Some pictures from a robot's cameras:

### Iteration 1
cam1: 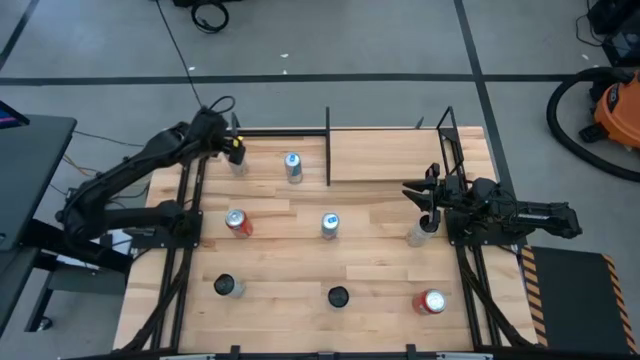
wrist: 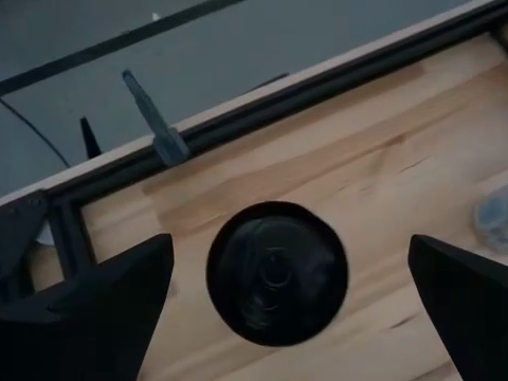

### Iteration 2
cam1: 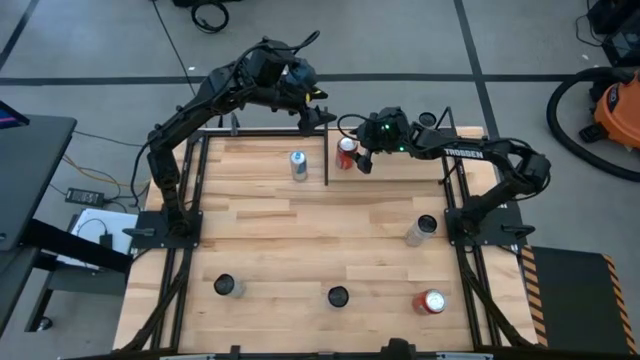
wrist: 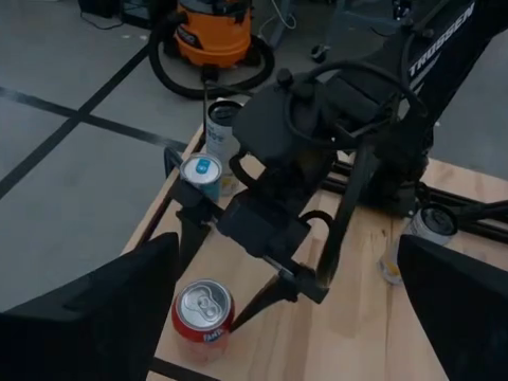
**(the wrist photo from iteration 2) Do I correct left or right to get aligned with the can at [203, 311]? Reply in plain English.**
To grasp the can at [203, 311], the jaws have to slide left.

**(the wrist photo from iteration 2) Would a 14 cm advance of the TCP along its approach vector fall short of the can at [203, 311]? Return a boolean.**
True

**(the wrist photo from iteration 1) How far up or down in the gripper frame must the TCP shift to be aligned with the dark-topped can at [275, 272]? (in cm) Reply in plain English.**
According to the wrist camera, the dark-topped can at [275, 272] sits relative to the claw's center line at 1.4 cm down.

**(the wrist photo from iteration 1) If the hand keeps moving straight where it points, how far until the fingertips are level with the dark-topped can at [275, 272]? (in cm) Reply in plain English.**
Along the tool axis, the dark-topped can at [275, 272] sits beyond the tool tip by 1.0 cm.

